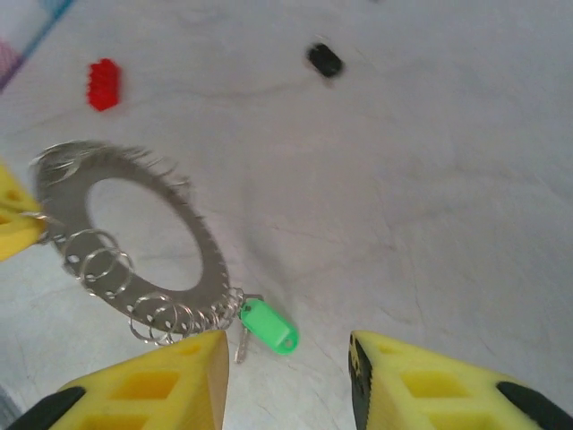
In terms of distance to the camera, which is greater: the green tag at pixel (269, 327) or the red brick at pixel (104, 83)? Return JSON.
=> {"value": "red brick"}
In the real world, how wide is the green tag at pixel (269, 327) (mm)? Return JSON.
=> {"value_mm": 23}
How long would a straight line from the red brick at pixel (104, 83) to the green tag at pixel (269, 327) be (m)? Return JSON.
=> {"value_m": 0.365}
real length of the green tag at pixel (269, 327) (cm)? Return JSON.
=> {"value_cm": 4.9}
